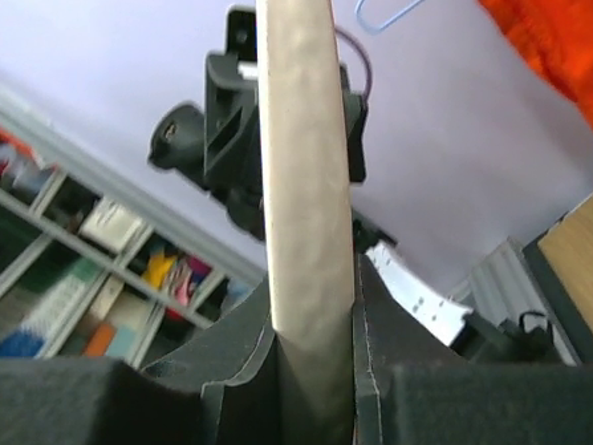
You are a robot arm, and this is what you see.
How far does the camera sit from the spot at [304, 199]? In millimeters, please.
86mm
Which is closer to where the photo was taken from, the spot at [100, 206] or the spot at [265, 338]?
the spot at [265, 338]
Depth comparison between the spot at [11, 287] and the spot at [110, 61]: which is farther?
the spot at [11, 287]
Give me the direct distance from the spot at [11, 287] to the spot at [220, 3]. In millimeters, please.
2148mm
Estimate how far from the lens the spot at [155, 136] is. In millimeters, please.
443mm
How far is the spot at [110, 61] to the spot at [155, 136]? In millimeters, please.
321mm
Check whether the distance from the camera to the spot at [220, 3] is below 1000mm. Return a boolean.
true
